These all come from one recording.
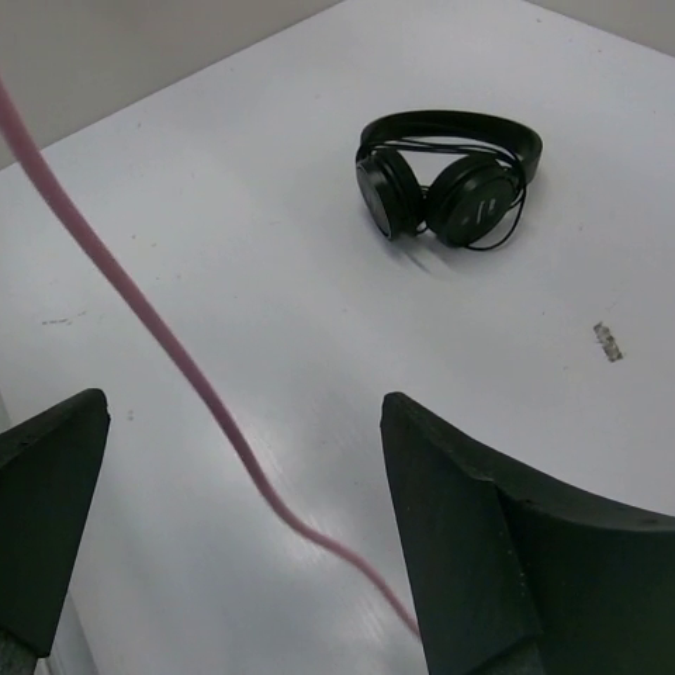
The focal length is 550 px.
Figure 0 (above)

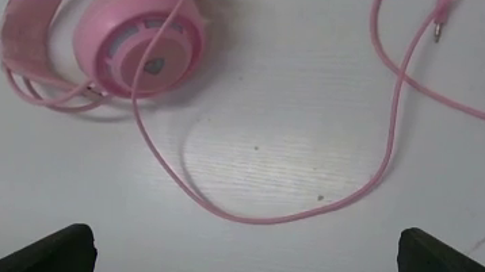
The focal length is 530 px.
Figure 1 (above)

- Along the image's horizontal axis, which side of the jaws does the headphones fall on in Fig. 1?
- left
